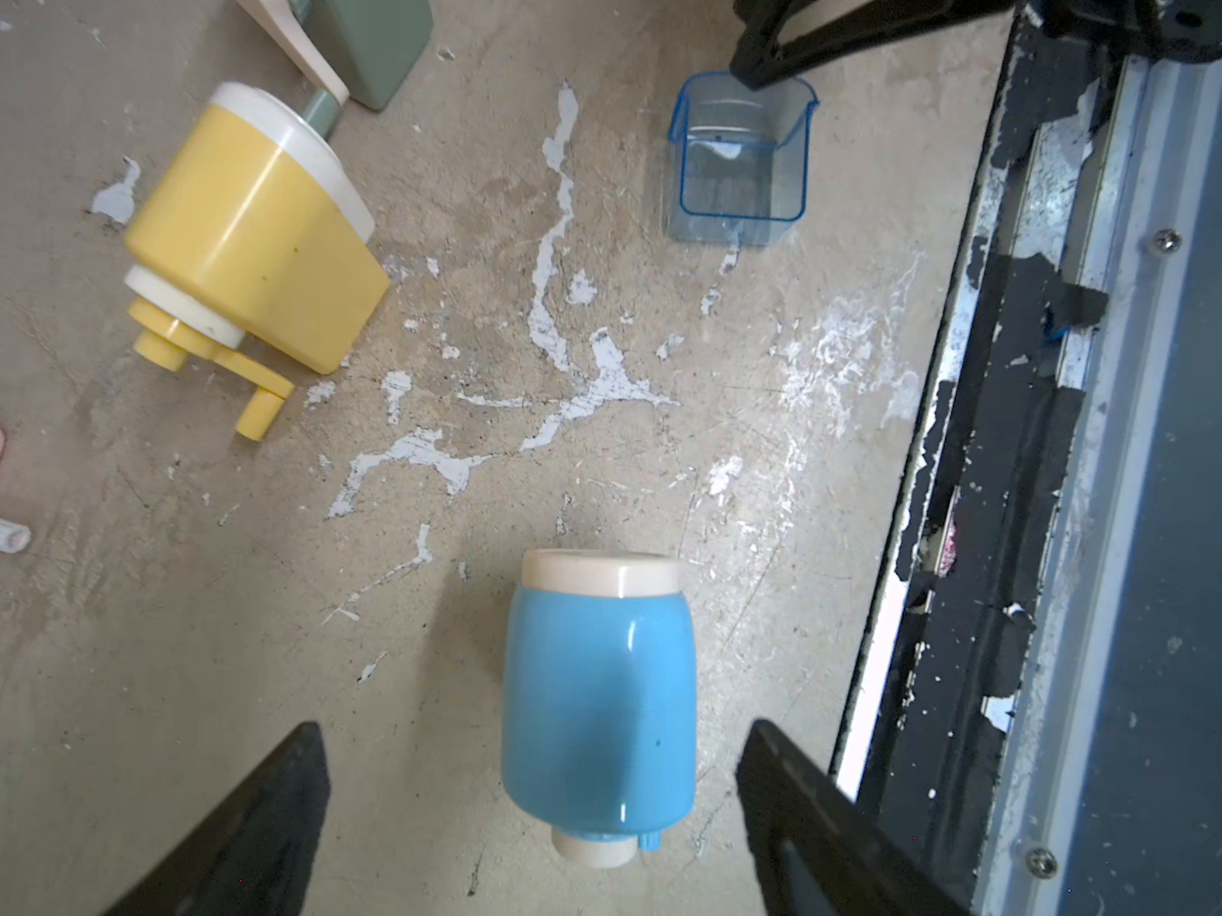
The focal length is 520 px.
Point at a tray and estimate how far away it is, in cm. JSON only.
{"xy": [742, 161], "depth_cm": 24.1}
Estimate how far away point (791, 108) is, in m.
0.243
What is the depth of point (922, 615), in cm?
21.5
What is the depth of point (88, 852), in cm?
21.5
